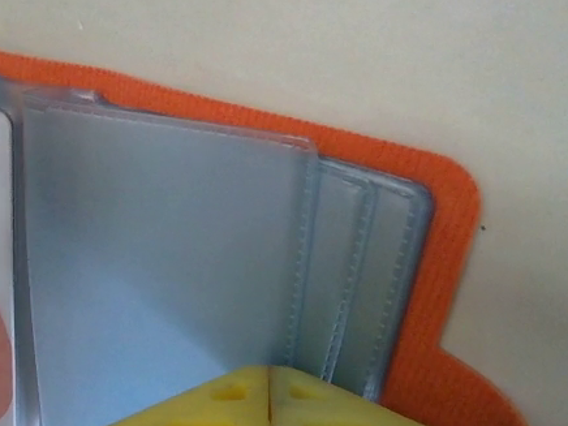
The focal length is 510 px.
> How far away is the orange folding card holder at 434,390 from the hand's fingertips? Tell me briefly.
approx 0.029 meters
